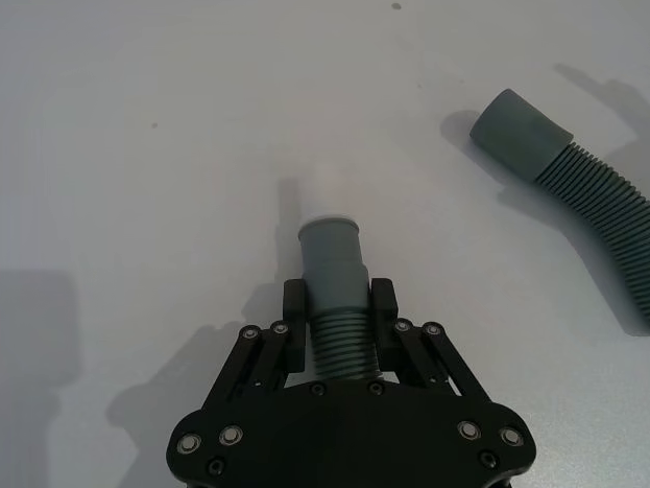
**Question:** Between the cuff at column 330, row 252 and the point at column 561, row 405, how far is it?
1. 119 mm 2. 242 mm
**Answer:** 1

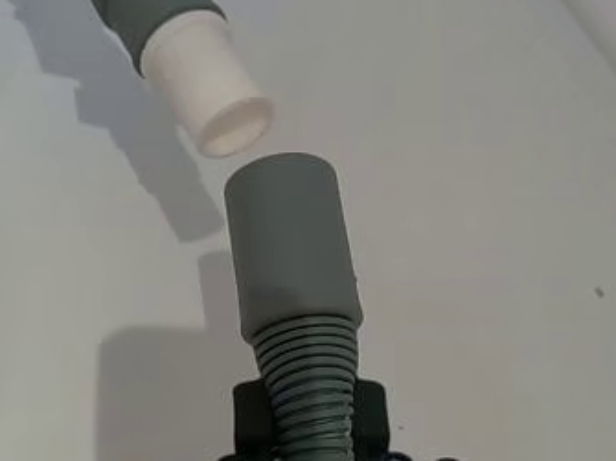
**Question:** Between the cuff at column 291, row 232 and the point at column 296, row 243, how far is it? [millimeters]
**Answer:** 3 mm

